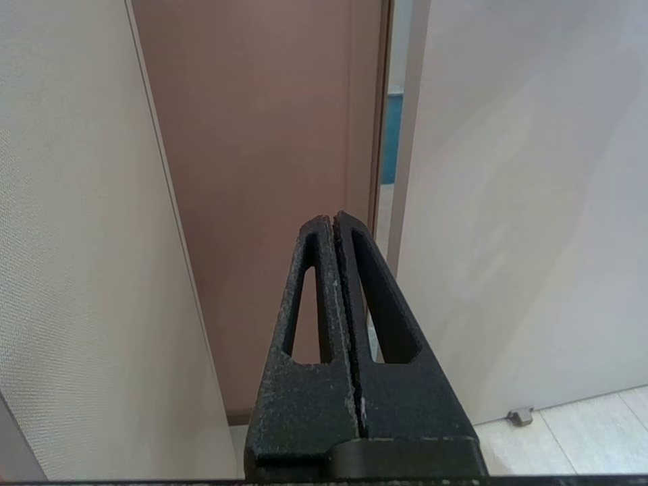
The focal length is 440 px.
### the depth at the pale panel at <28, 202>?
The pale panel at <28, 202> sits 21.8 centimetres from the camera.

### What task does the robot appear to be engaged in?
The gripper appears to be facing a doorway, possibly to move a door or pass through, though the exact task is not clear.

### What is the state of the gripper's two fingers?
Closed together

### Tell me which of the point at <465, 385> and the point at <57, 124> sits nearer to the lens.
The nearer to the camera, of the point at <465, 385> and the point at <57, 124>, is the point at <57, 124>.

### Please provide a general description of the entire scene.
A black two-fingered gripper extends into an indoor view from the bottom of the photo. Behind it is a brownish-pink, door-like panel, with pale surfaces on the left and right and a narrow gap showing a patch of blue. Light-coloured floor tiles are visible at the lower right, near a small grey fitting.

